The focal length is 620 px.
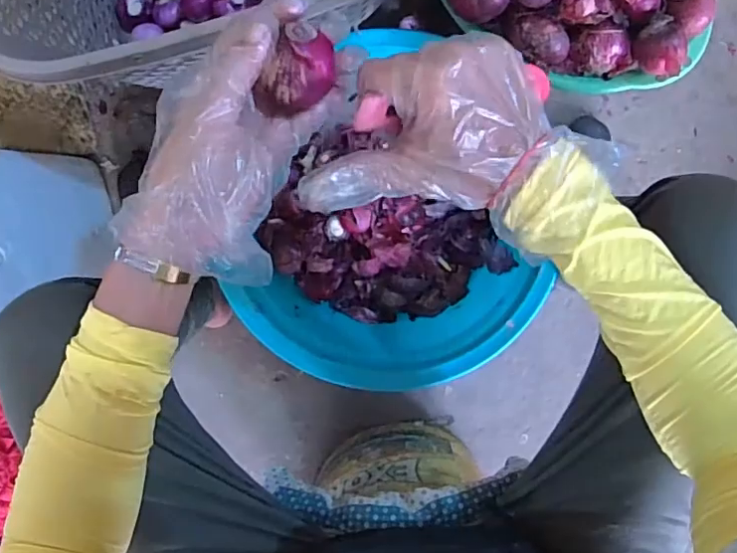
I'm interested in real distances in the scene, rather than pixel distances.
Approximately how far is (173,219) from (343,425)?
0.638 m

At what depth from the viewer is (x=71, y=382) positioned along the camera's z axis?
317 millimetres

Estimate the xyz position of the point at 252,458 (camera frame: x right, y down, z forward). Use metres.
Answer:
(-0.164, 0.273, 0.876)

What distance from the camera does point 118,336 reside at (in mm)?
317

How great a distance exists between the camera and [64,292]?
1.311 feet

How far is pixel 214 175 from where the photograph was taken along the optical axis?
298mm

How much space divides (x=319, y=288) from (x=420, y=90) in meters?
0.508

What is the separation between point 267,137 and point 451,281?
0.476 m

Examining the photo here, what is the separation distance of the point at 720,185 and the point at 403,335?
1.486ft

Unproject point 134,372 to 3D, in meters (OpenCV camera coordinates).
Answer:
(-0.128, 0.057, 0.323)

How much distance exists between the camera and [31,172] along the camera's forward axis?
0.644m

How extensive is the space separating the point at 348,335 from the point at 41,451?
1.495 ft

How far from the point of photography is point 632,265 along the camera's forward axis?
316 mm

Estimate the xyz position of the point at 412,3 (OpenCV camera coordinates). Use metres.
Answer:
(0.068, -0.367, 0.780)

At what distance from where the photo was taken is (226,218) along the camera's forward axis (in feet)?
1.004

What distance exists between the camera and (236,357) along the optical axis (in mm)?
863

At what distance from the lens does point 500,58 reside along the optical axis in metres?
0.315

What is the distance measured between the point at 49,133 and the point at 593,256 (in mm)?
649
